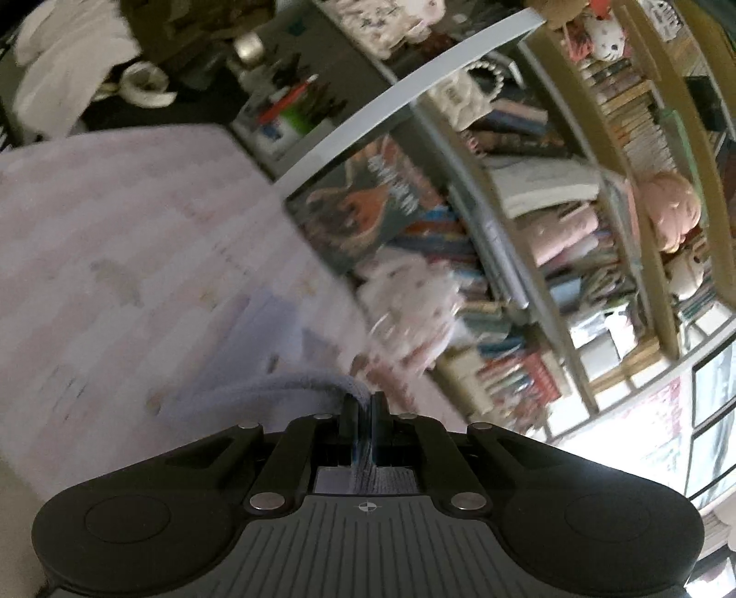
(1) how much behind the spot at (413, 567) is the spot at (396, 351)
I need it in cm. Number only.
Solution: 60.3
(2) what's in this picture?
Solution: A tilted view of a black gripper over a pale pink striped fabric surface with a greyish-lavender cloth, next to shelves packed with books and plush toys.
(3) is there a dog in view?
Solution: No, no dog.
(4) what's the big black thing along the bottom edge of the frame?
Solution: It's the gripper, with a ribbed panel in the middle.
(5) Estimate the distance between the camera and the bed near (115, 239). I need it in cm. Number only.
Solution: 25.4
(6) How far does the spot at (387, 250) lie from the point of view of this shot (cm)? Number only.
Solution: 64.9
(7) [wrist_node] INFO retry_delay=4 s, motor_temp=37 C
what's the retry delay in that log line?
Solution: 4 s
